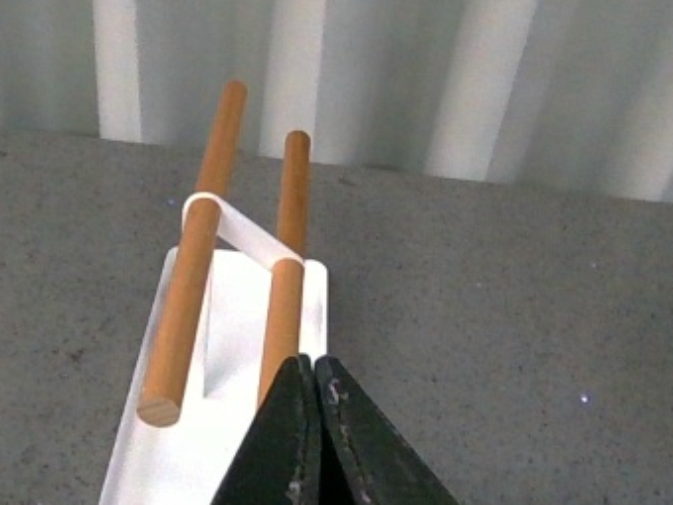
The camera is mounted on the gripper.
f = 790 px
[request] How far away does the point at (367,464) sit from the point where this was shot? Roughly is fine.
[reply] Approximately 79 millimetres.
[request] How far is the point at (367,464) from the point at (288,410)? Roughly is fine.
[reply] Approximately 12 millimetres.
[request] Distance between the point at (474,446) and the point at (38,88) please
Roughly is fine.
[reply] Approximately 452 millimetres.
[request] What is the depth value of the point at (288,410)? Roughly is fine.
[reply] Approximately 87 millimetres.
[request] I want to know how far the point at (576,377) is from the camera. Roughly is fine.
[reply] Approximately 505 millimetres.
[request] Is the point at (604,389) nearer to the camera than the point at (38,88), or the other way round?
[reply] The point at (604,389).
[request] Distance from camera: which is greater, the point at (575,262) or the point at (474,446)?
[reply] The point at (575,262).
